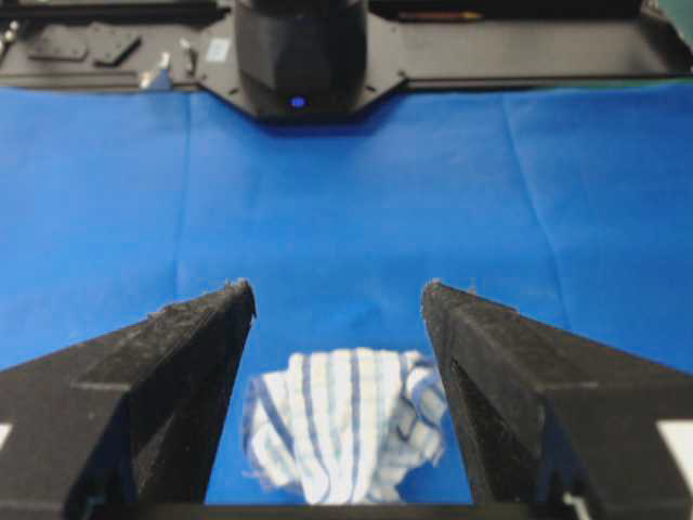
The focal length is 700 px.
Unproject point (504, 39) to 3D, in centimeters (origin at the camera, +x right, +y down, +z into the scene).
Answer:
(19.2, -27.5, 83.4)

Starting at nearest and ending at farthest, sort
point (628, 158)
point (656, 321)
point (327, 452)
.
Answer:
point (327, 452) < point (656, 321) < point (628, 158)

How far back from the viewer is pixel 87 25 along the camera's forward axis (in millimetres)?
830

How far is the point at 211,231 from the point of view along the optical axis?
23.42 inches

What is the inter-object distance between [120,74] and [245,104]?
0.158 meters

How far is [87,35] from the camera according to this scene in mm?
809

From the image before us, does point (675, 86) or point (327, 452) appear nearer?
point (327, 452)

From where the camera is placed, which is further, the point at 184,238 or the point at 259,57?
the point at 259,57

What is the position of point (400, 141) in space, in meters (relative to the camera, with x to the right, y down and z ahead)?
(0.056, -0.127, 0.687)

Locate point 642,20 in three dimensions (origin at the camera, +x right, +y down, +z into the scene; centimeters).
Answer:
(37.4, -31.4, 87.5)

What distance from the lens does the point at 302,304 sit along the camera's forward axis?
0.542m

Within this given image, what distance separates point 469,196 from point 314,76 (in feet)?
0.689

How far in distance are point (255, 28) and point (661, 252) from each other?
42.8 centimetres

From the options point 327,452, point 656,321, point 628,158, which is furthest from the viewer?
point 628,158

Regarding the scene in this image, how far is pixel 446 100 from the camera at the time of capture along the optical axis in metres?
0.737

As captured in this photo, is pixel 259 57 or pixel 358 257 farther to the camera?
pixel 259 57

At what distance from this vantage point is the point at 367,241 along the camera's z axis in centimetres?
59.1

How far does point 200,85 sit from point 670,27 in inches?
22.68

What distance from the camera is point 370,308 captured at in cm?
54.1

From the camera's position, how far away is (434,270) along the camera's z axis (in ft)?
1.872

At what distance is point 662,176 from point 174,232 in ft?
1.474

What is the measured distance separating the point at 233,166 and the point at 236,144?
33 mm

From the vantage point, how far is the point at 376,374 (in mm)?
408
